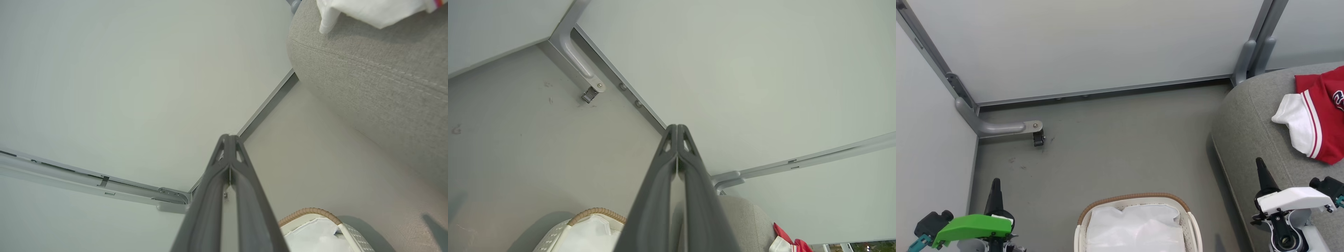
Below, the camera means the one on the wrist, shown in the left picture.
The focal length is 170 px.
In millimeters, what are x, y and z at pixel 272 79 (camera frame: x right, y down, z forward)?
(184, -176, 651)

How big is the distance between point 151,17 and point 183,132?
405 millimetres

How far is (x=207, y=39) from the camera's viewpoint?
0.531 meters

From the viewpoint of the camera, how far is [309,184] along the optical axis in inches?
19.71

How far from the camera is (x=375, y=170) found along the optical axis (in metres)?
0.386

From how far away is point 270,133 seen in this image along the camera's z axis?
716 millimetres

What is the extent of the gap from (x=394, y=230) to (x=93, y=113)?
0.872m

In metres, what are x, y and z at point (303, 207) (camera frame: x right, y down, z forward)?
(0.229, 0.234, 0.490)

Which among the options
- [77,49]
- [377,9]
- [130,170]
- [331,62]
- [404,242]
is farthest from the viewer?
[130,170]

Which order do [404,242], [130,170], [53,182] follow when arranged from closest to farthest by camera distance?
[404,242], [53,182], [130,170]

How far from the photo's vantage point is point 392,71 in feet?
0.503

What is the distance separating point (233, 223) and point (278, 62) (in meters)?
0.648

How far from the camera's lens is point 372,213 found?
1.181 ft

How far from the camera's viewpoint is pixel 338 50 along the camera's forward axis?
0.209m

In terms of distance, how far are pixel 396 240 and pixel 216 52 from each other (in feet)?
2.089

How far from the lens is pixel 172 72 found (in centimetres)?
56.6

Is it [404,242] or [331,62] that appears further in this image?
[404,242]

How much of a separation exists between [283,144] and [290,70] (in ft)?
0.924

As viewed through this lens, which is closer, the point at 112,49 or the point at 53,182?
the point at 112,49

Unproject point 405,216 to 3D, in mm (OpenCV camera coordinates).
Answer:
(356, 176, 315)

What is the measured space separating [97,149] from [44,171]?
0.603ft

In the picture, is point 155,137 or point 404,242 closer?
point 404,242

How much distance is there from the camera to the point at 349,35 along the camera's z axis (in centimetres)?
19.4
